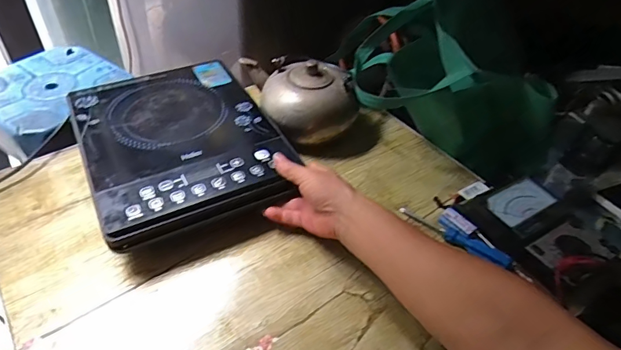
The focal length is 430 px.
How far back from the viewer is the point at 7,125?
744 millimetres

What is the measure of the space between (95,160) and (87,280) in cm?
16.3

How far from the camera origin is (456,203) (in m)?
0.666

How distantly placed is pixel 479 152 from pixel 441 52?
174 mm

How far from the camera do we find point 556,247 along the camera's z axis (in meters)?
0.565

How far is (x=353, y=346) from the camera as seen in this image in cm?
50.0

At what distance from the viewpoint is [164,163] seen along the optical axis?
602 millimetres

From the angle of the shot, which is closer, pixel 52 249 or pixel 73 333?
pixel 73 333

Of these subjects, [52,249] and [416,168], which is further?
[416,168]

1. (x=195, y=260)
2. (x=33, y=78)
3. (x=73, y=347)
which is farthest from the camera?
(x=33, y=78)

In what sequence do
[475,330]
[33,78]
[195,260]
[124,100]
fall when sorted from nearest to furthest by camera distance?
[475,330] < [195,260] < [124,100] < [33,78]

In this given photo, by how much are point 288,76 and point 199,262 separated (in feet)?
1.097

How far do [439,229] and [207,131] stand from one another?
376 mm

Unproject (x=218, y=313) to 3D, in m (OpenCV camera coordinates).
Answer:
(-0.111, 0.168, 0.525)

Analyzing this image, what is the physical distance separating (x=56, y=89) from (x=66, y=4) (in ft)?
1.649

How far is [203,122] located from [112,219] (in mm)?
215

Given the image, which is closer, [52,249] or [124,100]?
[52,249]

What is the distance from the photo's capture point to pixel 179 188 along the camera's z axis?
1.896 feet

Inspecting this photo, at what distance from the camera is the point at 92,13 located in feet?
4.073

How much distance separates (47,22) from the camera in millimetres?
1255

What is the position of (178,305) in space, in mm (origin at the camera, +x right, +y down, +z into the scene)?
(-162, 160, 532)

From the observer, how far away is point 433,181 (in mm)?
699

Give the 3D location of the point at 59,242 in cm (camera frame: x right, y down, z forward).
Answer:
(-34.4, 9.3, 59.4)
